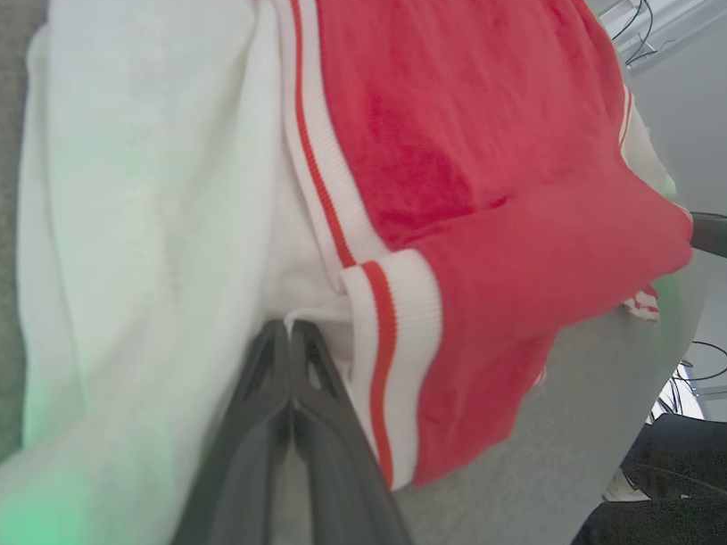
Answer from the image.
Q: Estimate how far the surface at (16, 146) lies from the surface at (407, 37) in the physical scene.
A: The surface at (407, 37) and the surface at (16, 146) sit about 0.110 meters from each other.
Q: I want to know how far the surface at (0, 259) is from the surface at (38, 71).
A: The actual distance between the surface at (0, 259) and the surface at (38, 71) is close to 0.033 meters.
Q: Which one is more in the foreground, the surface at (0, 259) or the surface at (407, 37)?
A: In this photo, of the surface at (0, 259) and the surface at (407, 37), the one closer to the camera is the surface at (0, 259).
Q: Estimate the camera's range to the surface at (473, 497).
A: The range from the camera to the surface at (473, 497) is 0.134 meters.
